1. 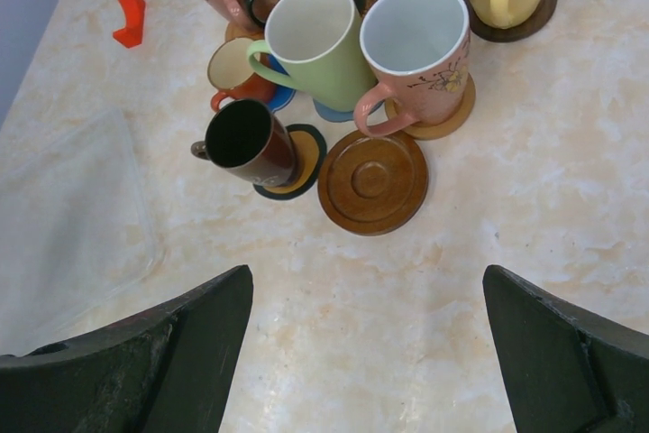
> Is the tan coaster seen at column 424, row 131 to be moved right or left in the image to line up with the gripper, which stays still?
Left.
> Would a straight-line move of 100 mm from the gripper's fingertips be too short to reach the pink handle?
Yes.
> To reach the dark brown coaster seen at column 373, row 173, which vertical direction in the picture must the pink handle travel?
Down.
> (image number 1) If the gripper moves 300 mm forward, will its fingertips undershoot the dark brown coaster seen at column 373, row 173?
No.
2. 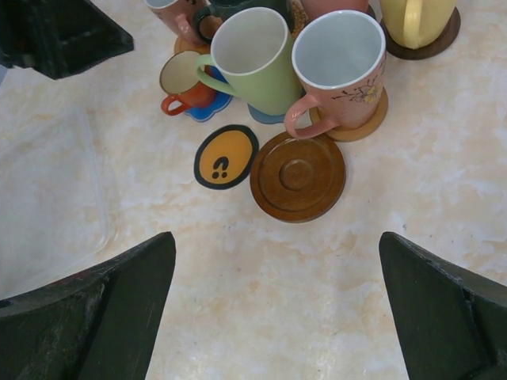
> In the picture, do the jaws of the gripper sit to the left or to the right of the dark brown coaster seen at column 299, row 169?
Left.
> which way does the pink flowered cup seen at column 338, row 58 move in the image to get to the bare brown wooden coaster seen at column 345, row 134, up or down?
Down.
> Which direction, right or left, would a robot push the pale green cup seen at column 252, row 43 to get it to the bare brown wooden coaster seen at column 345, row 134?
Right.
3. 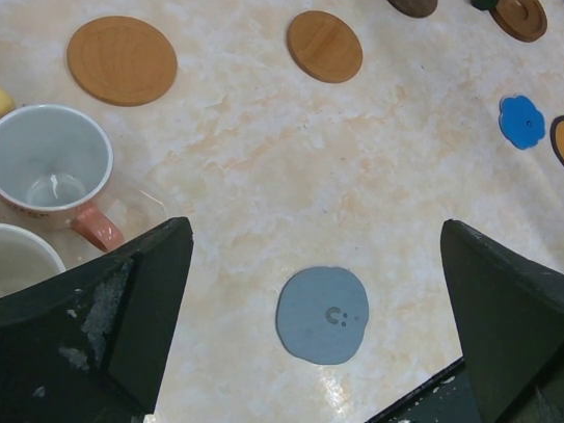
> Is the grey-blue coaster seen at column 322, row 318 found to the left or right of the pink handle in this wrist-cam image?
Right.
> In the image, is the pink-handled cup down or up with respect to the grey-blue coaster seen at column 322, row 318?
Up.
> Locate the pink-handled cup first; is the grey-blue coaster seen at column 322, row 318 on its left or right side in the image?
Right.
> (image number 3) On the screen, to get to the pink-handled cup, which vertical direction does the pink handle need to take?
Up.
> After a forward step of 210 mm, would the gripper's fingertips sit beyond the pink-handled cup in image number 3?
Yes.
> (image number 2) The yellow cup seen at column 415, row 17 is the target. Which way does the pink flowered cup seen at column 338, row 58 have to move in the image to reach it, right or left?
Right.
